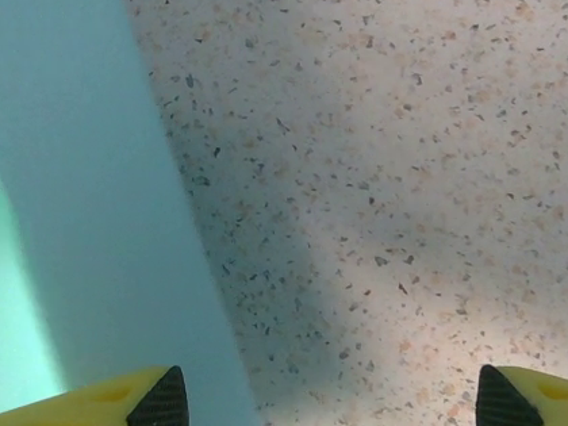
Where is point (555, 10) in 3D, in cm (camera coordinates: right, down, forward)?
(9.4, -7.0, 17.4)

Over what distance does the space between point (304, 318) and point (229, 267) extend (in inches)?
1.30

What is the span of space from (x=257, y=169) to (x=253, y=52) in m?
0.04

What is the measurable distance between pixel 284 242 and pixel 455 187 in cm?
6.3

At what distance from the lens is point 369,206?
18.4cm

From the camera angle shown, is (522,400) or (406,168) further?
(406,168)

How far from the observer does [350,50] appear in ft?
0.62

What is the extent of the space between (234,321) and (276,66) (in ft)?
0.31

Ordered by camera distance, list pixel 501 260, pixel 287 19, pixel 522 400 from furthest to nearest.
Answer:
pixel 287 19 → pixel 501 260 → pixel 522 400

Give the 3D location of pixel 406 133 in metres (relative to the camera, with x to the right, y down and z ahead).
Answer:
(0.043, -0.028, 0.183)

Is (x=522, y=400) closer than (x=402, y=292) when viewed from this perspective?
Yes

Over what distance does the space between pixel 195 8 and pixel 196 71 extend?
0.081 ft

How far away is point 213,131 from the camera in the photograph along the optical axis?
0.20 meters

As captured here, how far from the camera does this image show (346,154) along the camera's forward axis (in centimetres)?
18.7

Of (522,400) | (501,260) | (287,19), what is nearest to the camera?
(522,400)

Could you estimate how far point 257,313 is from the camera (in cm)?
19.1

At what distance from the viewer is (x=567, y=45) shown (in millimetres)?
172

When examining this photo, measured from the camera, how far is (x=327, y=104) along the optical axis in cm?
19.0

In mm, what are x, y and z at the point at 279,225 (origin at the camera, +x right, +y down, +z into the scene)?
(-1, 4, 191)

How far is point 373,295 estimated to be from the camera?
0.598 ft

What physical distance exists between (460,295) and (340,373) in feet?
0.16

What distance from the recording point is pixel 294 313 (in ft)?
0.62

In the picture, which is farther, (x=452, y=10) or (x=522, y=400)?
(x=452, y=10)
